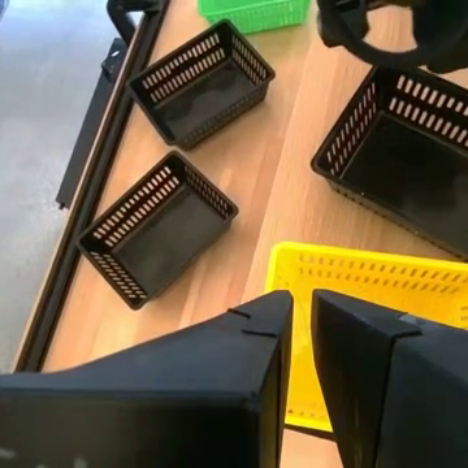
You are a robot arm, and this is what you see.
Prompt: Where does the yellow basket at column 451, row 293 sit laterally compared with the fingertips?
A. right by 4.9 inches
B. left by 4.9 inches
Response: A

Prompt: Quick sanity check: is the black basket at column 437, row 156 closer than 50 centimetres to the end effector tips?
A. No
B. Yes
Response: B

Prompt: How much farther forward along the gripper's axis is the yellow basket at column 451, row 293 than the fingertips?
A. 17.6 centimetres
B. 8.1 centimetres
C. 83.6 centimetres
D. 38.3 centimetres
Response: A

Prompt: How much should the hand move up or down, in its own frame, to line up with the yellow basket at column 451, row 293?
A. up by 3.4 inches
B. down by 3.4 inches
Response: B

